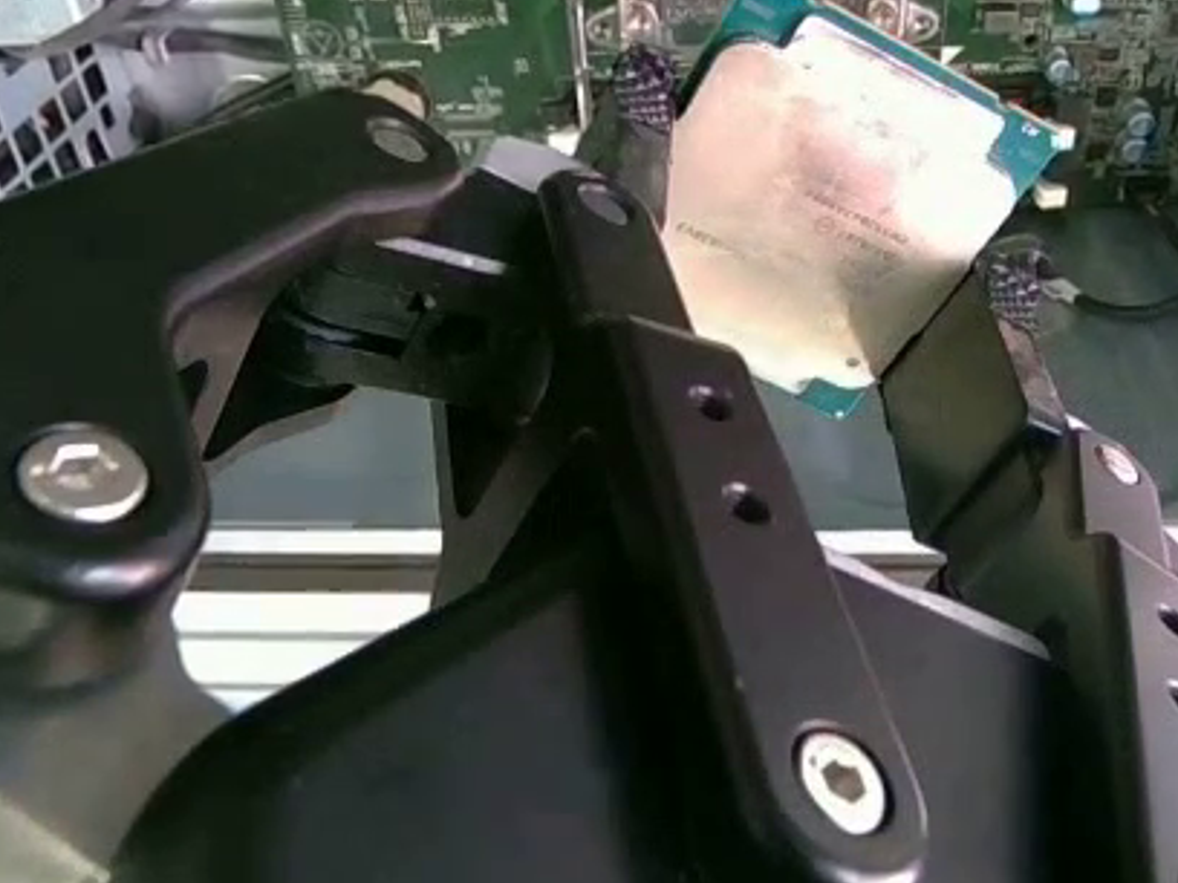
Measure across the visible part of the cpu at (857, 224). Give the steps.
Real size ≈ 4.1 cm
Edge pixels: (674, 124), (958, 279)
Size in the image = √((958 - 674)² + (279 - 124)²) = 324 px
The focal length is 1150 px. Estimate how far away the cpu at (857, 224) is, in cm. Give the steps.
Distance from the camera = focal length · real size / size in the image = 1150 · 4.1 / 324 = 14.6 cm
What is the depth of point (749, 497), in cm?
8.1
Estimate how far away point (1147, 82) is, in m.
0.342
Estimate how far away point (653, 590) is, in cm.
7.4
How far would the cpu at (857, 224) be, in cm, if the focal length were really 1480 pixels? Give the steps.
Distance from the camera = focal length · real size / size in the image = 1480 · 4.1 / 324 = 18.7 cm
